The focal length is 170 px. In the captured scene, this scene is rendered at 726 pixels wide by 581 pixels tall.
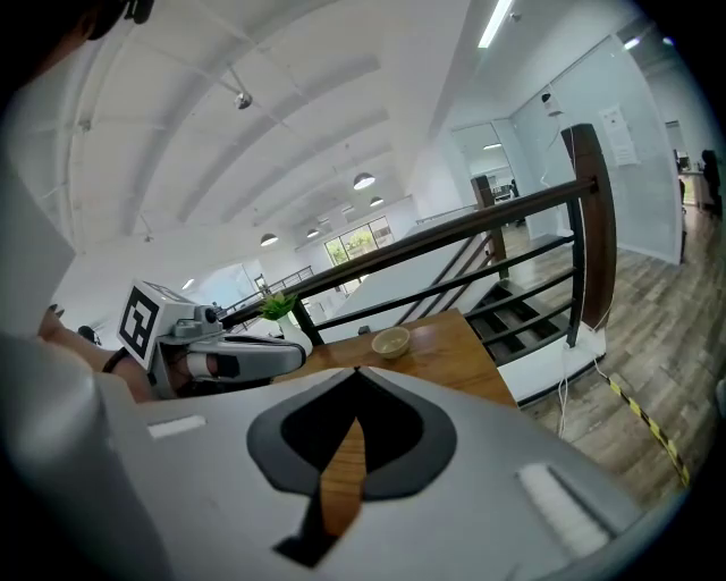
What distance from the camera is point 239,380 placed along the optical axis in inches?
5.10

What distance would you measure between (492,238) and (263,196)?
5.391 m

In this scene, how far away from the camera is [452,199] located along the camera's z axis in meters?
2.831

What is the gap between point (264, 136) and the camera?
8.123ft

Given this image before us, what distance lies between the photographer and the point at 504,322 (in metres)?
1.455

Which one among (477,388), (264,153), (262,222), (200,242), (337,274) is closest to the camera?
(477,388)

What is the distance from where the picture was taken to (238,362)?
0.131m

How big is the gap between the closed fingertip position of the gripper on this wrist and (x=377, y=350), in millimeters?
438

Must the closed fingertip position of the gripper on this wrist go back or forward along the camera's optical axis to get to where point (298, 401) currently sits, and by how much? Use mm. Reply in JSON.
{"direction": "back", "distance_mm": 47}

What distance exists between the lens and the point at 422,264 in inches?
82.00

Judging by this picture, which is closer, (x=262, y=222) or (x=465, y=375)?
(x=465, y=375)

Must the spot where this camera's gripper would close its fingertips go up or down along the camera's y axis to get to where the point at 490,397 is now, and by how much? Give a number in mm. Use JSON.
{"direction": "down", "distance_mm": 165}

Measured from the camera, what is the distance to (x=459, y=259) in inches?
76.03

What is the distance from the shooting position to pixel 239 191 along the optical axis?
357.3cm

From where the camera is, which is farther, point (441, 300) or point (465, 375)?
point (441, 300)

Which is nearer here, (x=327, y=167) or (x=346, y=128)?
(x=346, y=128)

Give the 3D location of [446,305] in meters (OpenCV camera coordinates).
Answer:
(1.147, 0.291, 2.095)

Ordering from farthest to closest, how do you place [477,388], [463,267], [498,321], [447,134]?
[447,134], [463,267], [498,321], [477,388]

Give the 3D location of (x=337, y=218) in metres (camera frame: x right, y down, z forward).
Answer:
(-0.819, -2.531, 6.423)

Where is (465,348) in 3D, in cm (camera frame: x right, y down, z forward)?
(27.9, 17.1, 39.1)

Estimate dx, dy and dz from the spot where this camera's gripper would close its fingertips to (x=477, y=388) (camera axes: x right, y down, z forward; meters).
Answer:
(0.249, 0.162, 0.172)

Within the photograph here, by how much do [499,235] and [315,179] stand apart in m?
4.903

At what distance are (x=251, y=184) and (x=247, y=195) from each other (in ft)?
1.482

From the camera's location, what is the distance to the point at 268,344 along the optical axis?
0.536 ft

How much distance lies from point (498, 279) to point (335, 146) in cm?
446.4

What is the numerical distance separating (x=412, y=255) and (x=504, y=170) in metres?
3.896

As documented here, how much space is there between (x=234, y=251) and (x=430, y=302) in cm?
562.6
